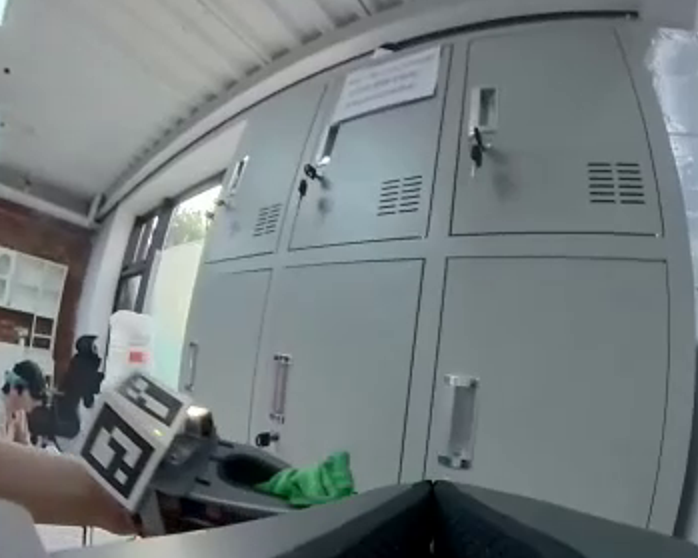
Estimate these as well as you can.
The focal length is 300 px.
Q: Which of these is closer to the viewer: the locker doors at 551,363 or the surface at 317,203?
A: locker doors at 551,363
Q: 180 mm: is the surface at 441,223 farther than that from the camera?
A: yes
Q: Which object lies further away from the lens, the surface at 487,169 or the surface at 539,263?
A: surface at 487,169
Q: Which is closer to where the photo was taken from, the surface at 243,373 or the surface at 411,245?
A: surface at 411,245
Q: Checking: how far is the surface at 425,285 from my camera right now? Measure in mm. Number only.
A: 386
Q: What's the straight distance from the surface at 539,263 over to the surface at 411,245? Measure in mm. Number only.
A: 174
